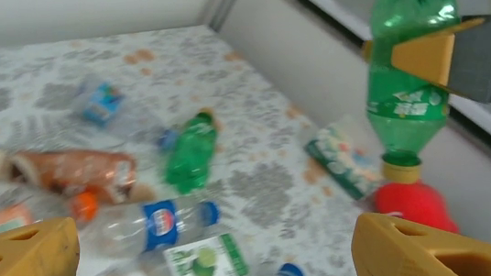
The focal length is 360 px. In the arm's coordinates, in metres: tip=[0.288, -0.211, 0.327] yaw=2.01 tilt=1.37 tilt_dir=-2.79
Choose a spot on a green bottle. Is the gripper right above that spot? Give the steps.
Green bottle: at (409, 90)
Where the gripper would land: below the image
Error right in the image ≈ 0.169 m
Error up in the image ≈ 0.170 m
Image right, in the arm's axes = (cos(yaw), sin(yaw)) = (cos(2.01), sin(2.01)) = (-0.425, 0.905)
Image up, in the arm's axes = (-sin(yaw), cos(yaw)) = (-0.905, -0.425)
Move = error right × image right + error up × image up = 0.169 × (-0.425, 0.905) + 0.170 × (-0.905, -0.425) = (-0.226, 0.081) m
Goal = tip + move = (0.288, -0.211) + (-0.226, 0.081) = (0.062, -0.130) m
Distance to move = √((-0.226)² + 0.081²) = 0.240 m
Lined up (within 0.02 m)? 0.240 ≥ 0.02, so no
